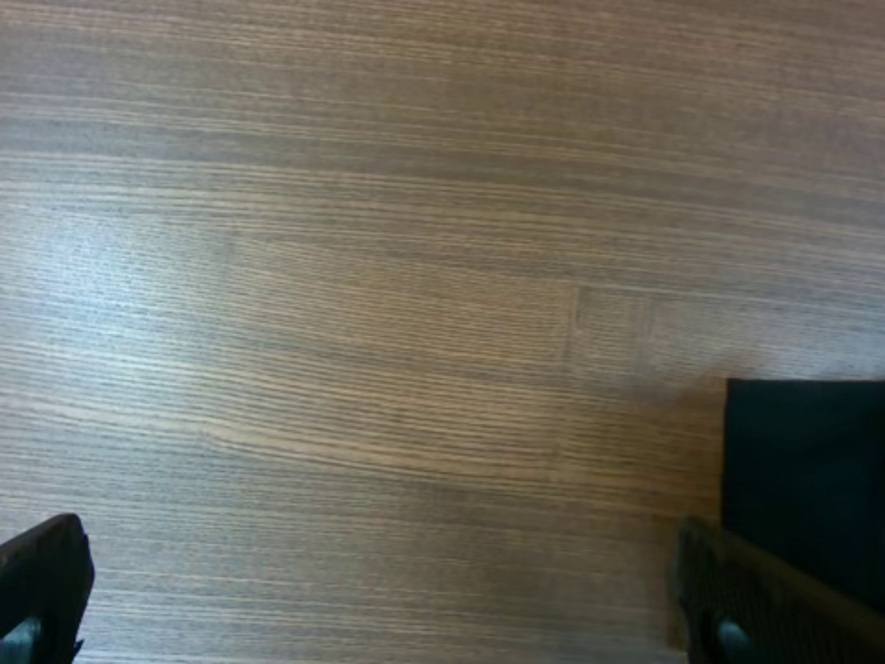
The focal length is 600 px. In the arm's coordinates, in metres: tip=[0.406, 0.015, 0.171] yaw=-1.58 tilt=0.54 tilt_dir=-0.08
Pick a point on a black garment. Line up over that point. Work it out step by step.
Black garment: pixel (849, 452)
Going straight down, the gripper lands at: (364, 436)
Error right in the picture ≈ 0.224 m
Error up in the picture ≈ -0.005 m
Picture right, in the arm's axes = (cos(yaw), sin(yaw)) = (cos(-1.58), sin(-1.58)) = (-0.009, -1.000)
Picture up, in the arm's axes = (-sin(yaw), cos(yaw)) = (1.000, -0.009)
Move = error right * picture right + error up * picture up = 0.224 * (-0.009, -1.000) + (-0.005) * (1.000, -0.009) = (-0.007, -0.224) m
Target = tip + move = (0.406, 0.015) + (-0.007, -0.224) = (0.399, -0.209) m
Distance to move = sqrt((-0.007)^2 + (-0.224)^2) = 0.224 m
Lined up already (within 0.02 m)? 0.224 >= 0.02, so no
